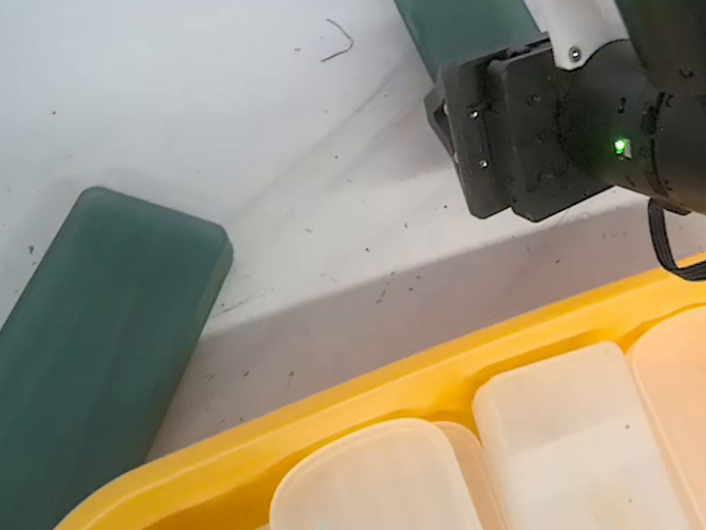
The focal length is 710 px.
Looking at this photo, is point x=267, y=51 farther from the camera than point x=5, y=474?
yep
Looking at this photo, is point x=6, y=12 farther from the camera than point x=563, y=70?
yep
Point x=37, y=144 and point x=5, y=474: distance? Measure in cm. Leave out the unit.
15.4
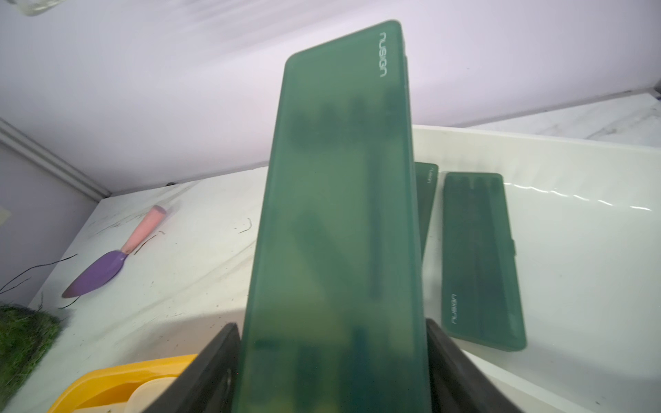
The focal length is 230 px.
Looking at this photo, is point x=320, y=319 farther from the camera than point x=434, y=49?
nope
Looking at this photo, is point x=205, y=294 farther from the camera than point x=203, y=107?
nope
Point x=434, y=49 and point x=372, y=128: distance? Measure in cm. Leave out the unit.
33.6
